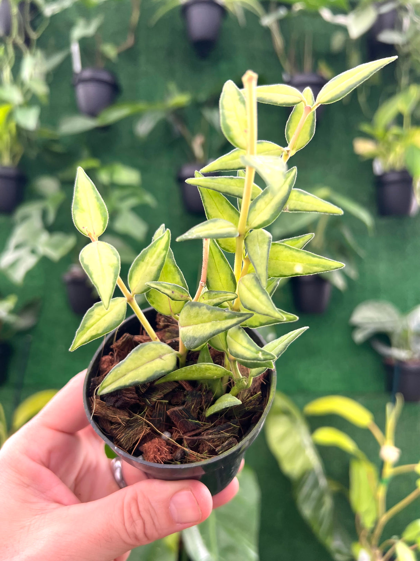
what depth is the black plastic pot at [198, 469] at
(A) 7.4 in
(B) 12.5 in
(A)
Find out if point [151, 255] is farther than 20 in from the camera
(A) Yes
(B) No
(B)
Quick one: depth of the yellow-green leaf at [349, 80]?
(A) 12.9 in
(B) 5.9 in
(B)
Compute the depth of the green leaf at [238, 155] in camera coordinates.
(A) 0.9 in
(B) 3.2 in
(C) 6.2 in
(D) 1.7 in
(C)
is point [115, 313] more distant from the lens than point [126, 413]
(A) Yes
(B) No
(B)
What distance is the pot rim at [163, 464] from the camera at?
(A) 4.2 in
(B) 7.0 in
(B)
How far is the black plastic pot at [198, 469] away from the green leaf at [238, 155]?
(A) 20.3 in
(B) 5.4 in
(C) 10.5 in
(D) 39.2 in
(B)
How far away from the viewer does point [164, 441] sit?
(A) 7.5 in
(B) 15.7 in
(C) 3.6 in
(A)
